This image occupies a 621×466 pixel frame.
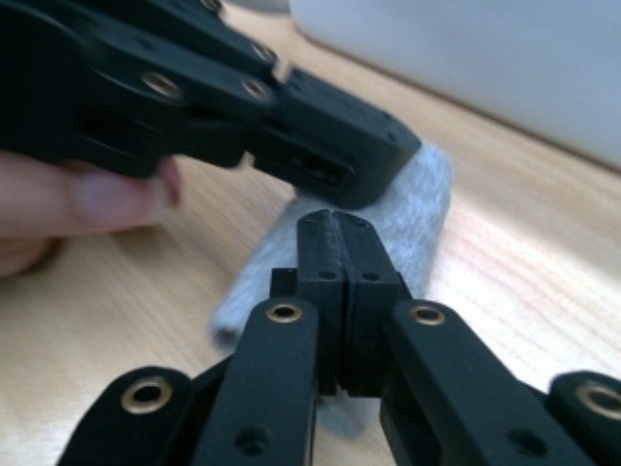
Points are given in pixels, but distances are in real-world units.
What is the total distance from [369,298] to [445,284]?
2.87 inches

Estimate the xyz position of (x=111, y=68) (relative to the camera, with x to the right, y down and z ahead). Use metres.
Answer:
(-0.037, -0.030, 0.076)

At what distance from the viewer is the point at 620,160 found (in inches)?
5.91

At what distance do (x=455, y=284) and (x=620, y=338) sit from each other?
0.151 feet

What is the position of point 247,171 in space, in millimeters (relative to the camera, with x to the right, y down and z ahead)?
(-26, -25, 174)

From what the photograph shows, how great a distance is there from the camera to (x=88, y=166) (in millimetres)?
91

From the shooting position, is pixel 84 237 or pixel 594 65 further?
pixel 84 237

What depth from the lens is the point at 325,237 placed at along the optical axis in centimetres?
8.6

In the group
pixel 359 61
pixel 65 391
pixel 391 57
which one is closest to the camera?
pixel 65 391

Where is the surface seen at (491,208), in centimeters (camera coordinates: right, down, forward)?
(6.5, -0.9, 15.2)

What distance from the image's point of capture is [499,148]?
170 millimetres

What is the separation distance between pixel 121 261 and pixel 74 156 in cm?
7.7

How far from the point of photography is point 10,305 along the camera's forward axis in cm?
14.5

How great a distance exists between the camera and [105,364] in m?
0.129

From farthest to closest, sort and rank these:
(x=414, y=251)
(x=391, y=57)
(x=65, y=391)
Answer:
(x=391, y=57) > (x=65, y=391) > (x=414, y=251)

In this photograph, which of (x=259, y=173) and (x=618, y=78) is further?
(x=259, y=173)

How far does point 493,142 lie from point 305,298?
0.432 feet

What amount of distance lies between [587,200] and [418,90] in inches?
3.35

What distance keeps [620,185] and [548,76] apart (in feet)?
0.154

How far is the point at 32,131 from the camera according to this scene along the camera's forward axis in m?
0.079

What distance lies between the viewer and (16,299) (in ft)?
0.479

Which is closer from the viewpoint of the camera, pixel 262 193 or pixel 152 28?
pixel 152 28

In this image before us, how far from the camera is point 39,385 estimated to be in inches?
4.98
